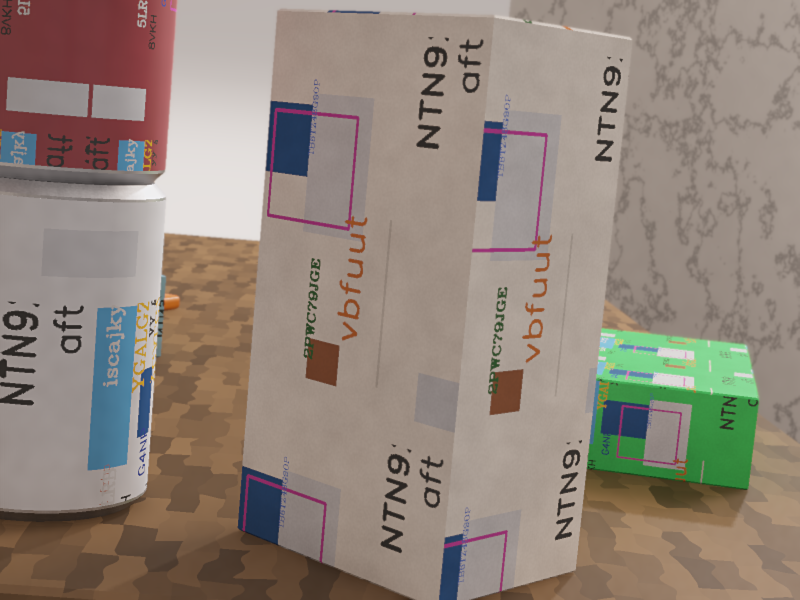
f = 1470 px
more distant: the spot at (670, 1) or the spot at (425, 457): spot at (670, 1)
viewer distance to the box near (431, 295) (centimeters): 42
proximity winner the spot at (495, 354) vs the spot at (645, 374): spot at (495, 354)
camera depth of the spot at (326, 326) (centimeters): 45
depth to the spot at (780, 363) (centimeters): 441
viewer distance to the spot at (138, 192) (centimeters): 48
